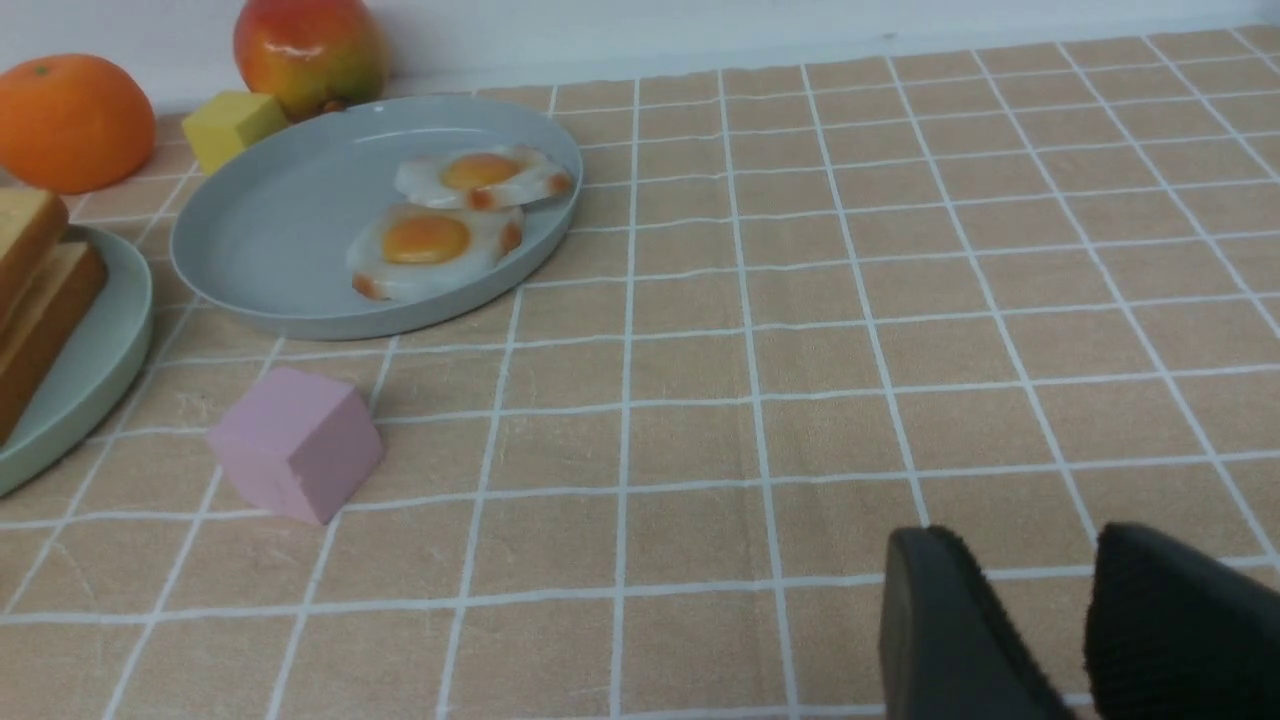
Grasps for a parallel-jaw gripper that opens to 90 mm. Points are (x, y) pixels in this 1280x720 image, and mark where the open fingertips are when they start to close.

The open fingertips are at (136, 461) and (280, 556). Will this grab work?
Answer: No

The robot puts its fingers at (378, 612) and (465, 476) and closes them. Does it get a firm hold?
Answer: No

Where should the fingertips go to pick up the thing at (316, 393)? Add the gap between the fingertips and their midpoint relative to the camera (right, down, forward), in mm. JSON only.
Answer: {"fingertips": [[222, 521], [384, 408]], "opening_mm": 64, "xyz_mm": [-120, 30, 312]}

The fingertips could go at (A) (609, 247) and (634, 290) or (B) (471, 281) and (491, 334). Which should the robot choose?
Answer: B

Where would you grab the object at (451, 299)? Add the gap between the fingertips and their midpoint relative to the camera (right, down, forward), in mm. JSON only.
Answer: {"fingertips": [[254, 386], [367, 302]], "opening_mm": 58, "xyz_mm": [-139, -13, 366]}

